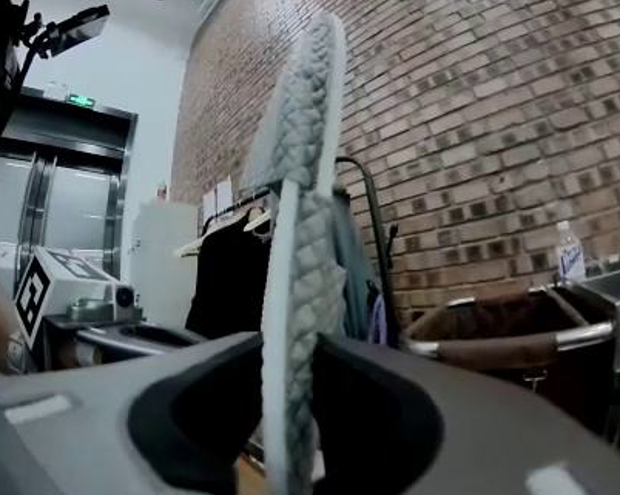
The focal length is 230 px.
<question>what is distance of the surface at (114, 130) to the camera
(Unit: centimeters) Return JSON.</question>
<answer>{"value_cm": 198}</answer>
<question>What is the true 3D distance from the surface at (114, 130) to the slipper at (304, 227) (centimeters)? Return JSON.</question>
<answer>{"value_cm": 323}</answer>
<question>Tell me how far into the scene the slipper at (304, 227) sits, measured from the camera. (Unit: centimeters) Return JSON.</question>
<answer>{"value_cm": 9}</answer>
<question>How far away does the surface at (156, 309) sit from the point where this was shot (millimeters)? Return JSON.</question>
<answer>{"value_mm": 1534}</answer>
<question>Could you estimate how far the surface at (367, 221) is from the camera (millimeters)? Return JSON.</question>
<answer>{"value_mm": 862}</answer>
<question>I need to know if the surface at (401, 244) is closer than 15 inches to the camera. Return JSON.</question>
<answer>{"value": false}</answer>
